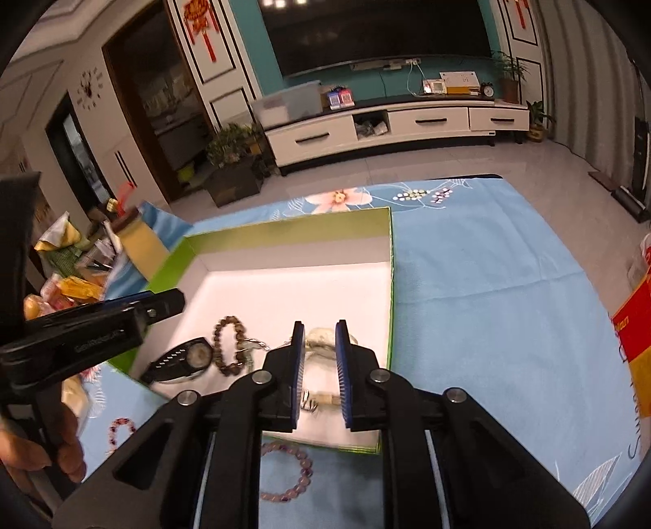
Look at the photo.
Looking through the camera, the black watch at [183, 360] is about 21 cm away.
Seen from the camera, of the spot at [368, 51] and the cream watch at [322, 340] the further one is the spot at [368, 51].
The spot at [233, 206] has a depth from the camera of 167 cm.
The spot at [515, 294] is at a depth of 20 cm.
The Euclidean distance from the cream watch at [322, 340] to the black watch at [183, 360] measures 15 cm.
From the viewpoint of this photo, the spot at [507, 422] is 12 cm away.
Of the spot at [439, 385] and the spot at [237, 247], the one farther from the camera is the spot at [237, 247].
